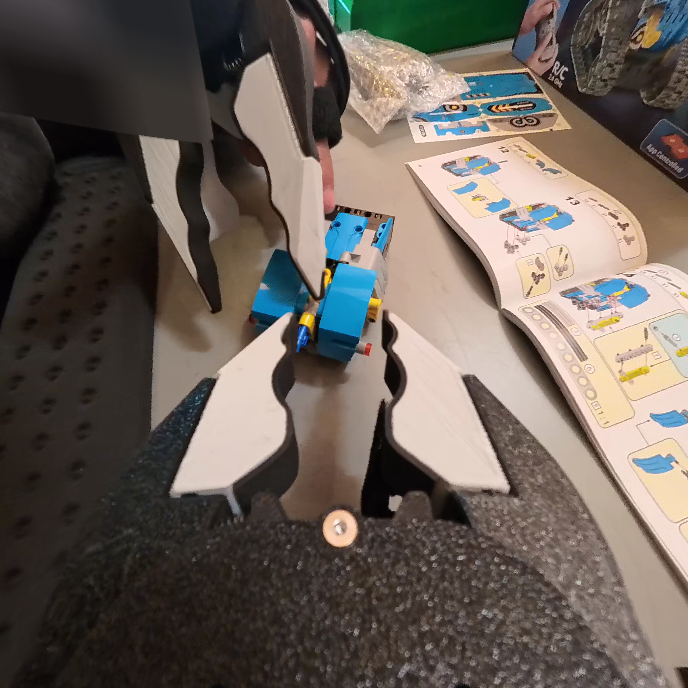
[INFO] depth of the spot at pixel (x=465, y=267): 0.236 m
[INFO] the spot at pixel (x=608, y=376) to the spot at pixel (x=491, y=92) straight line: 0.358 m
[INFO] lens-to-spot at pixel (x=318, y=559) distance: 0.048 m
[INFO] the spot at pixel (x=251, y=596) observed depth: 0.044 m
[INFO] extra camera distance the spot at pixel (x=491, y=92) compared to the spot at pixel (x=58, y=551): 0.201 m
